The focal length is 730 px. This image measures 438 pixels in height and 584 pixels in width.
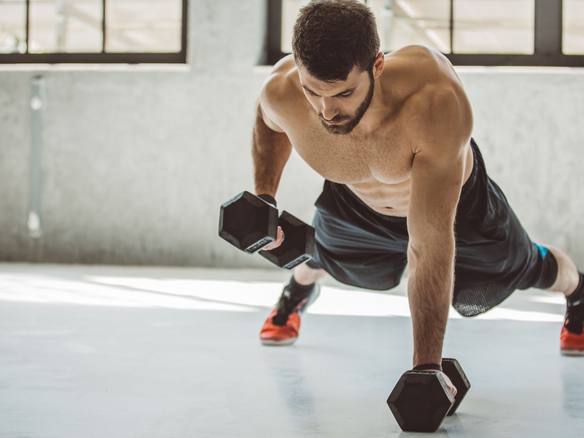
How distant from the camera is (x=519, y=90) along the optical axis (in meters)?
3.91

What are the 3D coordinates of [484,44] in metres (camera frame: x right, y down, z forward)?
(1.21, -1.09, 4.48)

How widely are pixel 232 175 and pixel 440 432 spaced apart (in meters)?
2.98

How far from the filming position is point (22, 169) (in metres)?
4.49

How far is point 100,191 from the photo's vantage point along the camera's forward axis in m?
4.38

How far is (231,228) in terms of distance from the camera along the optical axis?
1.55m

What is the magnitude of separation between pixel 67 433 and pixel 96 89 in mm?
3328

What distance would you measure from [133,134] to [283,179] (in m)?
0.94

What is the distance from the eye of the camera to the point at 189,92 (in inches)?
168

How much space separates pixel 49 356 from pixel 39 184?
2668mm

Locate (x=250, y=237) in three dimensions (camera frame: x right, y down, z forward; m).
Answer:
(-0.09, 0.04, 1.55)

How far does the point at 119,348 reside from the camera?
2131 millimetres

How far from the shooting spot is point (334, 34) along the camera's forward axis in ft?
4.21

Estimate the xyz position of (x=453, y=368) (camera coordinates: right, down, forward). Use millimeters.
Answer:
(336, 310, 1489)

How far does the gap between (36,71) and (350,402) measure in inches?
141

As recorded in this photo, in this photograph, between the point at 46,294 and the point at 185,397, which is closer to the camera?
the point at 185,397

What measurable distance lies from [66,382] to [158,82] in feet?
9.28

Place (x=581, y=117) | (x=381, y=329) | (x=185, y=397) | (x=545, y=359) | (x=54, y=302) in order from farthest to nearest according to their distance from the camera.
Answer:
(x=581, y=117)
(x=54, y=302)
(x=381, y=329)
(x=545, y=359)
(x=185, y=397)

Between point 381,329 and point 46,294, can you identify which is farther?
point 46,294

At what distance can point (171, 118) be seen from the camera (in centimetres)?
428

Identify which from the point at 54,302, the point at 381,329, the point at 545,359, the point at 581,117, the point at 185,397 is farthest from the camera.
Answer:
the point at 581,117

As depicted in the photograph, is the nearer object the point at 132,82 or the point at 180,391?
the point at 180,391

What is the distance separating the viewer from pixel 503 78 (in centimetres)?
392
